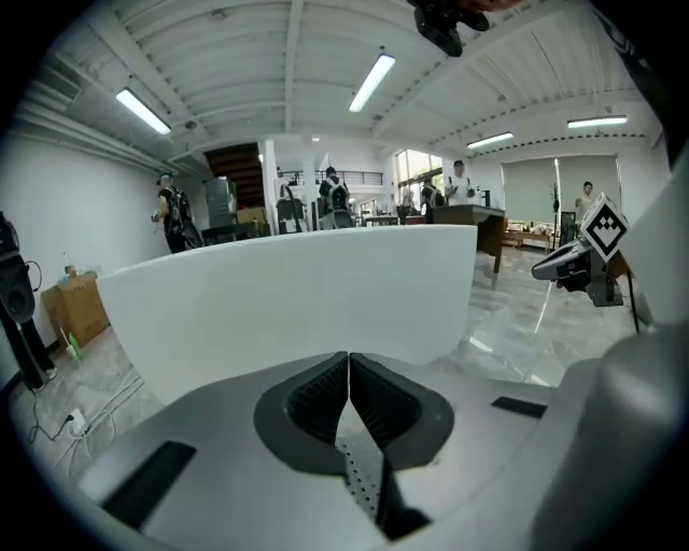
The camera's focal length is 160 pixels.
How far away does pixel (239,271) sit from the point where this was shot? Roughly 13.2 inches
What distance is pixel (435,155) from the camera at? Roughly 140.5 inches
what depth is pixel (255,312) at Roughly 14.5 inches
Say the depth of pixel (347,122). Roughly 102.8 inches
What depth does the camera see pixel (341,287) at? Roughly 16.3 inches
